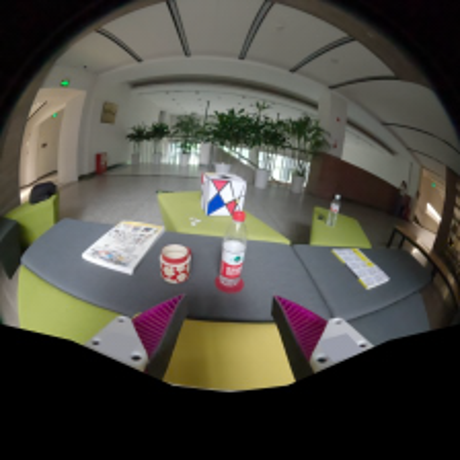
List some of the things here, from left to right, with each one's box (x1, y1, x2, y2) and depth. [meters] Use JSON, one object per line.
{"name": "magazine", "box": [82, 222, 164, 275], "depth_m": 0.599}
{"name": "red fire extinguisher box", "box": [97, 152, 107, 175], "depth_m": 3.691}
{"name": "framed picture", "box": [101, 103, 117, 123], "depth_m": 3.430}
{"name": "green potted plant", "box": [125, 123, 148, 164], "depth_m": 4.952}
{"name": "green potted plant", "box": [148, 121, 170, 164], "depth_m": 5.072}
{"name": "red patterned cup", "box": [160, 244, 191, 283], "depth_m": 0.473}
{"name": "green potted plant", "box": [172, 113, 201, 166], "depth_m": 5.212}
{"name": "colorful geometric box", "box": [201, 172, 246, 216], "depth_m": 0.965}
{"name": "red coaster", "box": [216, 275, 244, 294], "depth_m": 0.533}
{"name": "plastic bottle", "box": [216, 212, 246, 292], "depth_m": 0.457}
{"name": "green potted plant", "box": [261, 117, 288, 187], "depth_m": 3.429}
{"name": "green potted plant", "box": [285, 115, 329, 193], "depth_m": 3.381}
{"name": "plastic bottle", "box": [327, 195, 341, 226], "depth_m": 1.131}
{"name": "magazine", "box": [333, 248, 390, 290], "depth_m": 0.628}

